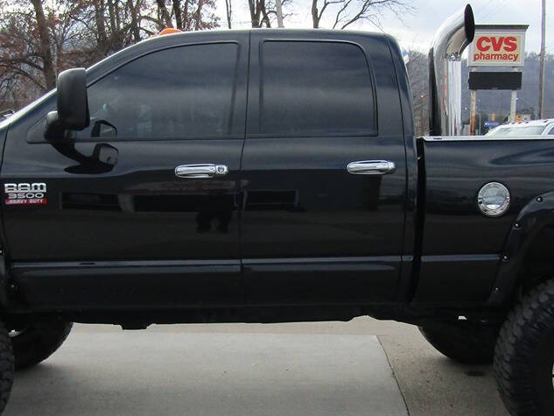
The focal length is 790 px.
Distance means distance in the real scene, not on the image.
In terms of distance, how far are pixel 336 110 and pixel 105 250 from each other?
134 centimetres

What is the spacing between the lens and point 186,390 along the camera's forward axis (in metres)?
4.94

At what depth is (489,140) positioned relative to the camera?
3.83m

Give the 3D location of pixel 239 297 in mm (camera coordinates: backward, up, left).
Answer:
(-3926, -448, 188)

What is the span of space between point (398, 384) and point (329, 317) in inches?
46.2

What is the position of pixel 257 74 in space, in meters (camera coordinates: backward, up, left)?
(-3.98, 0.67, 0.10)

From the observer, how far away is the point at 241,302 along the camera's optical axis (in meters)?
3.94

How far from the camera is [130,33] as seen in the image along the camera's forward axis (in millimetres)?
28333

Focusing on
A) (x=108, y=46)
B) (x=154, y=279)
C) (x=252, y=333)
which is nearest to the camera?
(x=154, y=279)

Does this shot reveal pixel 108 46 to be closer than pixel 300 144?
No

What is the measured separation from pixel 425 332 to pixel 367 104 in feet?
6.25

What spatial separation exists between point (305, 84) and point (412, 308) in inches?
51.0

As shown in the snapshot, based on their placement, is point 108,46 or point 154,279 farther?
point 108,46

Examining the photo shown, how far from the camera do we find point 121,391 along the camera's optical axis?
4924mm

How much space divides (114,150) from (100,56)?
82.1 ft

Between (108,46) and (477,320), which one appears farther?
(108,46)

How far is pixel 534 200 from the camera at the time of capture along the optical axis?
12.6ft

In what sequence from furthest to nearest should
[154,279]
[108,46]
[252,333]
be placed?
[108,46], [252,333], [154,279]

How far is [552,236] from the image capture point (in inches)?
166

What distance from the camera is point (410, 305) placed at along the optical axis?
406 centimetres

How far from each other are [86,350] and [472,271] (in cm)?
315

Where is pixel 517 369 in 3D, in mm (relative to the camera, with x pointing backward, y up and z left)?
(-3808, -781, -1167)

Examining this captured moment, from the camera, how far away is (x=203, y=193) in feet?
12.4
